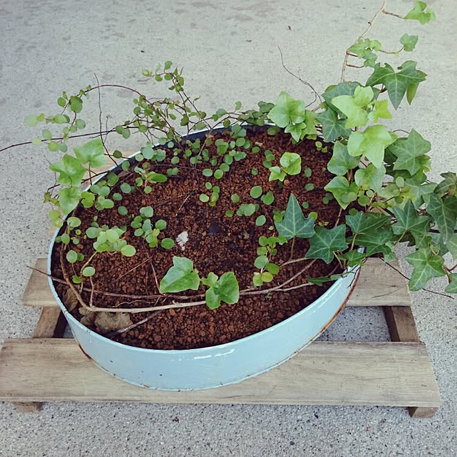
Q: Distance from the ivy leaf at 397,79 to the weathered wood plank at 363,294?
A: about 0.217m
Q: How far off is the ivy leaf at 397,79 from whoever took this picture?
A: about 0.625m
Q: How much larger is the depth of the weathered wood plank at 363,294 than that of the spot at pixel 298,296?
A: about 0.097m
